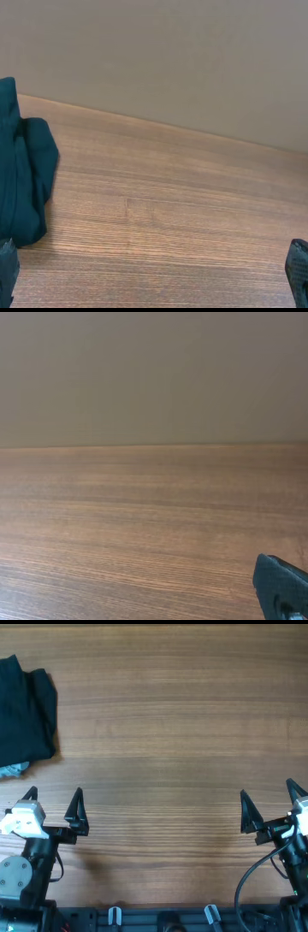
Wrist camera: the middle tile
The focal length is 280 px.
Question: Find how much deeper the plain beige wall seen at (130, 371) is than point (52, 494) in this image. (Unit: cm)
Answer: 8.1

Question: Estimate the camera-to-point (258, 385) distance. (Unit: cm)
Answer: 54.7

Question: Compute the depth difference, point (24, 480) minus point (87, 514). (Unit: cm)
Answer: 12.1

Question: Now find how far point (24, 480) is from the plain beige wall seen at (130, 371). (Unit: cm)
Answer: 31.5

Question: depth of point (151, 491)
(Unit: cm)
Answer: 47.3

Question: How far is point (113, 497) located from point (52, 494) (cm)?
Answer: 11.9

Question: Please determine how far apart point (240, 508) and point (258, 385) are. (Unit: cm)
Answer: 26.4

